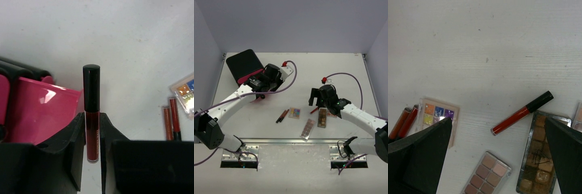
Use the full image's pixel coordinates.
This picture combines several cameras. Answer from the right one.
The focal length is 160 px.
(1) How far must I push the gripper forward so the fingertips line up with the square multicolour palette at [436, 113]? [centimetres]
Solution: 7.9 centimetres along the approach axis.
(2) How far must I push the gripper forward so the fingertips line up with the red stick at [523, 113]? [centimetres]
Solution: 5.3 centimetres along the approach axis.
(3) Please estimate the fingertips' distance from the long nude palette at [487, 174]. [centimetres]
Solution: It measures 14.4 centimetres.
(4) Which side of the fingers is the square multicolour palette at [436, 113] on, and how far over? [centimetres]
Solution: I'd say 10.3 centimetres left.
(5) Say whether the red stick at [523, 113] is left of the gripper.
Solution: no
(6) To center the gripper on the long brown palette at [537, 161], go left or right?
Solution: Right for the long brown palette at [537, 161].
